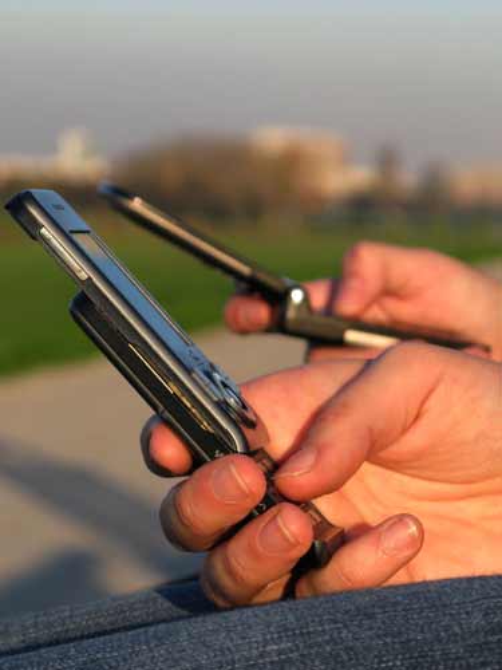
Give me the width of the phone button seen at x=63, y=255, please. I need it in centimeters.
0.3 cm.
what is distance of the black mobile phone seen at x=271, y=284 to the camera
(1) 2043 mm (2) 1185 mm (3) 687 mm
3
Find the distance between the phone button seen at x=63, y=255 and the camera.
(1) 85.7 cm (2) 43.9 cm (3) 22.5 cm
2
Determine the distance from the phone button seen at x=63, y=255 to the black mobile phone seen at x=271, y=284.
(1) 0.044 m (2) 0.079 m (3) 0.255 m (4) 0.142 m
3
